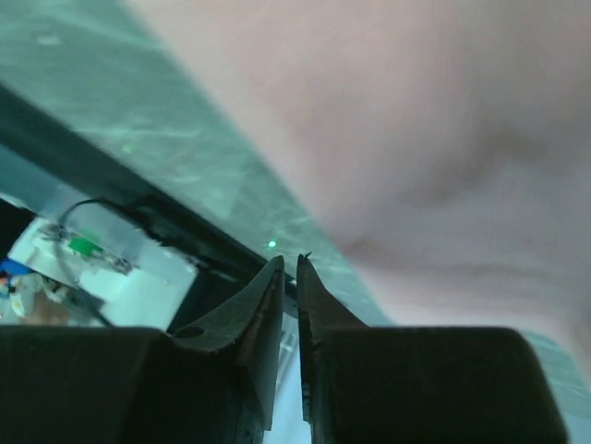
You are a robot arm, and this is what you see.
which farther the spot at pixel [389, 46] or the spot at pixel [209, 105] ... the spot at pixel [209, 105]
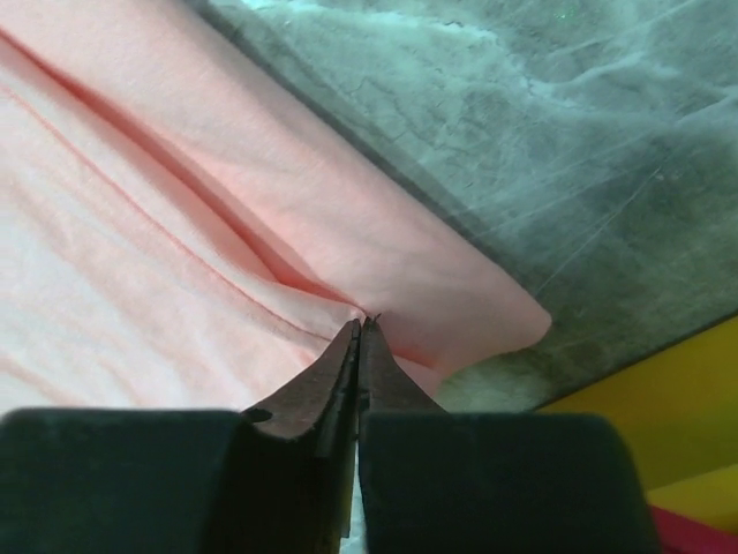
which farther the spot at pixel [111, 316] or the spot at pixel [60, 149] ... the spot at pixel [111, 316]
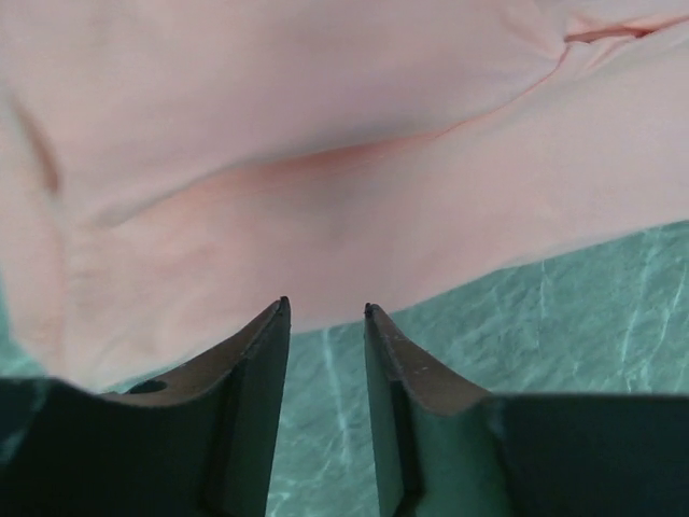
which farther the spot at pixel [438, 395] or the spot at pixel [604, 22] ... the spot at pixel [604, 22]
